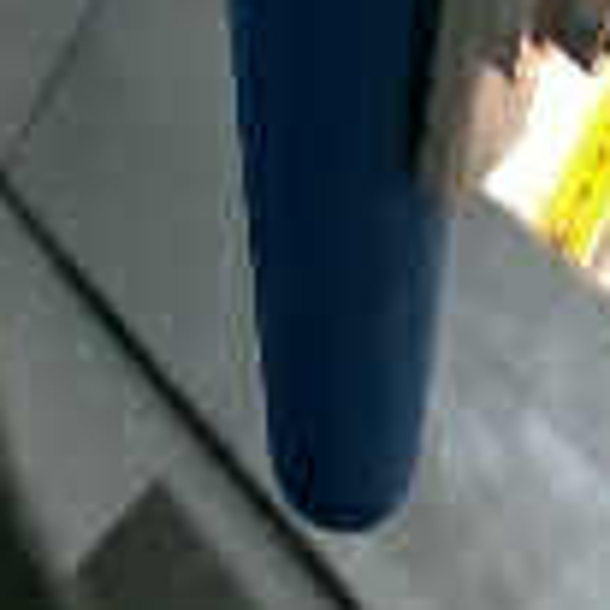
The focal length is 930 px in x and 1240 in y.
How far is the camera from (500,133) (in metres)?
0.125

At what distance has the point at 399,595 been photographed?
41.1 cm

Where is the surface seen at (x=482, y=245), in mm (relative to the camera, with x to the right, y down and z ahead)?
(98, -25, 512)

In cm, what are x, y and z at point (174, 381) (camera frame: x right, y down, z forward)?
(-6.5, 2.8, 46.7)

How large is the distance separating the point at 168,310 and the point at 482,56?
1.273 ft

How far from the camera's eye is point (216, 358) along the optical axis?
1.549ft

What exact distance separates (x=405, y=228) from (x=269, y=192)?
0.022 metres

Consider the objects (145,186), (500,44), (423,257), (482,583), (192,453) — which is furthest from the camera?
(145,186)

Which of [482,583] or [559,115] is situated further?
[559,115]

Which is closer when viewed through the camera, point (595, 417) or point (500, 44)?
point (500, 44)

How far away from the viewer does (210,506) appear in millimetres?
415

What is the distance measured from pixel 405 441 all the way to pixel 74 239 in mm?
347

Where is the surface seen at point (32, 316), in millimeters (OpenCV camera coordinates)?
(-130, 4, 444)

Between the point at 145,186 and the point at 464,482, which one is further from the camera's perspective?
the point at 145,186

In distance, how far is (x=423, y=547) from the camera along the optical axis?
42.2cm

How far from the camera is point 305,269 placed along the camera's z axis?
6.09 inches

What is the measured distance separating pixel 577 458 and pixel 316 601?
0.136 meters

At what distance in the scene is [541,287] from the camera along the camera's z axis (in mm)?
499

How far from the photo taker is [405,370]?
18.0cm

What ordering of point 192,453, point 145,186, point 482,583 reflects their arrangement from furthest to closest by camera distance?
point 145,186 → point 192,453 → point 482,583

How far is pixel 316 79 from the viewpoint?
125 mm

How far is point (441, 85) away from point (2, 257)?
15.53 inches

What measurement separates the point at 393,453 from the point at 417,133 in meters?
0.082
